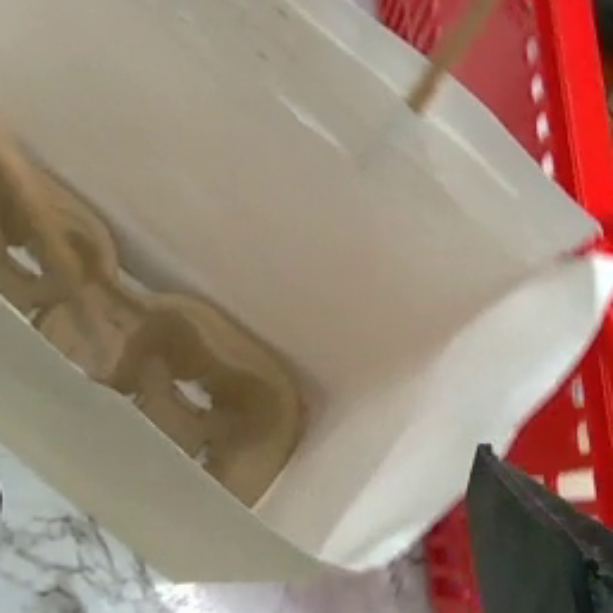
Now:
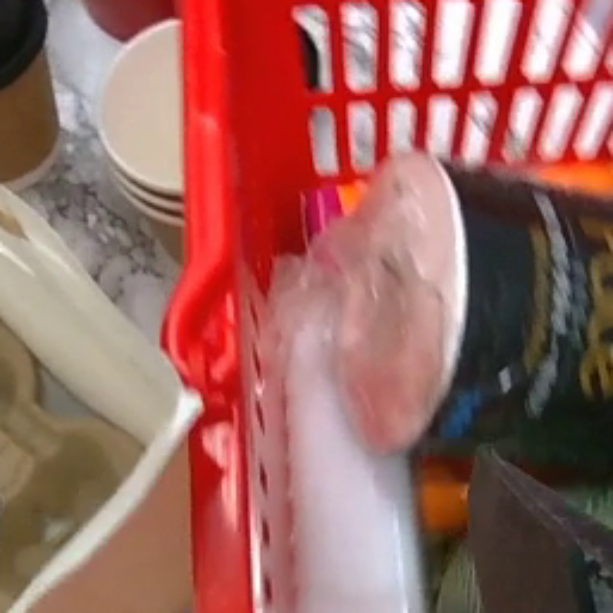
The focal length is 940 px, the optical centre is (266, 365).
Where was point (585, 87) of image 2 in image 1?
out of view
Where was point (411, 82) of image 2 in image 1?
out of view
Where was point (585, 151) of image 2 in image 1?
out of view
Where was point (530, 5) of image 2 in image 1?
out of view
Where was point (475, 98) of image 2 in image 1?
out of view
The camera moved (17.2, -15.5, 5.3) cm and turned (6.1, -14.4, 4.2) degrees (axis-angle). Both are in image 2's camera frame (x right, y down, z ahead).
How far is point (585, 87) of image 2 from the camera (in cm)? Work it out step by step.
In image 1: out of view, so can't triangulate
Estimated depth ≈ 34.6 cm
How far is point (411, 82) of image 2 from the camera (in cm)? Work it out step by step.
In image 1: out of view, so can't triangulate
Estimated depth ≈ 34.6 cm
